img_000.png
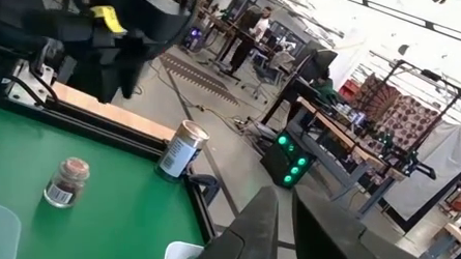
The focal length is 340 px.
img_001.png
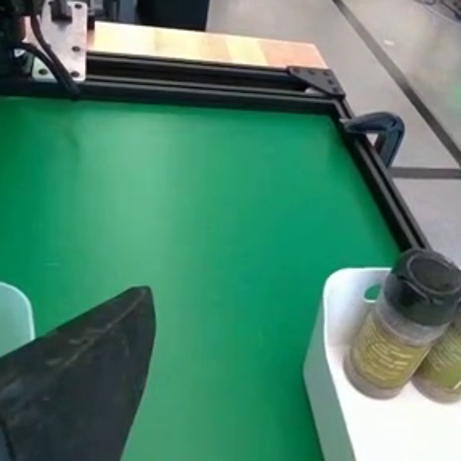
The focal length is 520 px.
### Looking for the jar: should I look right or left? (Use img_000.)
left

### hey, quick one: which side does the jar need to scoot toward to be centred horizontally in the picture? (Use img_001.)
left

